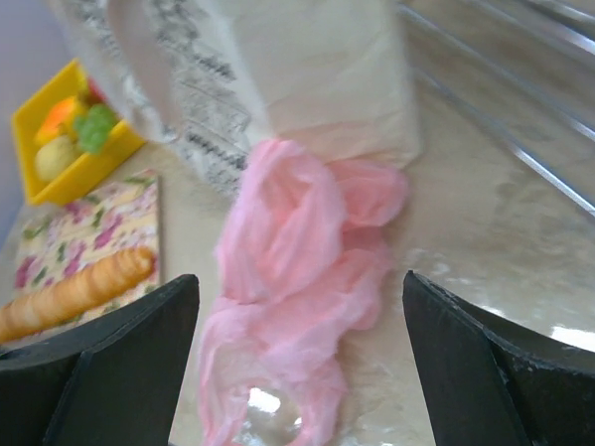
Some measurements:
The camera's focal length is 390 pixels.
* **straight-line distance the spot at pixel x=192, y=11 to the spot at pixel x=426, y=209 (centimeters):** 30.0
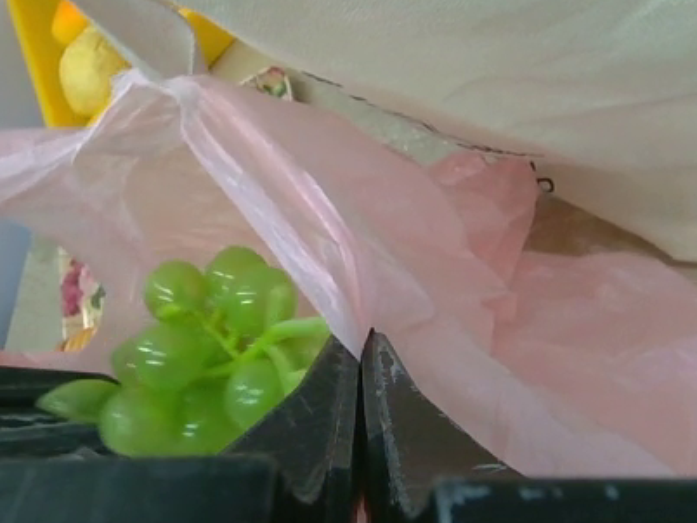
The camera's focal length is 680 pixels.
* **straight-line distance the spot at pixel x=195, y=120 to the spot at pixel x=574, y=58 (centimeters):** 9.1
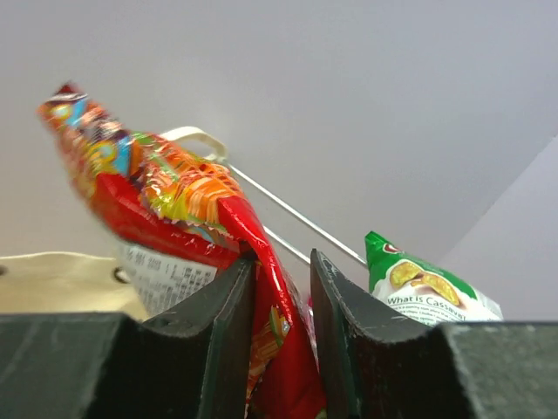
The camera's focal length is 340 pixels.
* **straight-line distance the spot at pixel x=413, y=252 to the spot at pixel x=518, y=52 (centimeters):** 38.3
